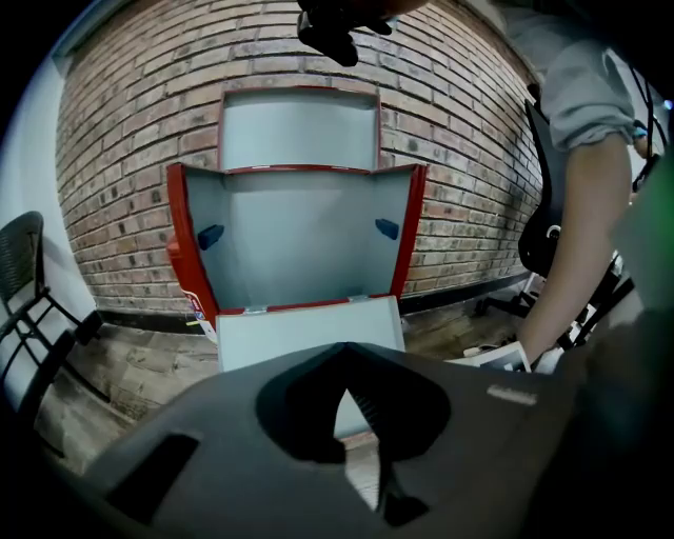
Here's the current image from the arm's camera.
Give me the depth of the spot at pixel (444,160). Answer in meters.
0.383 m
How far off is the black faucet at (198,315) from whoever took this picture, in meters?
I can't spot any black faucet.
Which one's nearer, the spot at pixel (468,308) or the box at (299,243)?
The box at (299,243)
